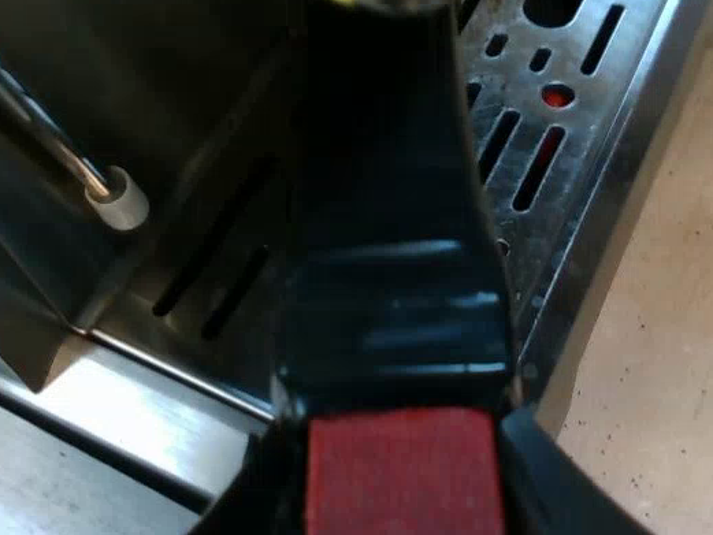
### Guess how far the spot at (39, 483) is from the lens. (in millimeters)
Approximately 217 millimeters

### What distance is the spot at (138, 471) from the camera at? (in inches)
Approximately 8.6 inches

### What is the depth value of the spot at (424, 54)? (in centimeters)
Approximately 10.7 centimeters

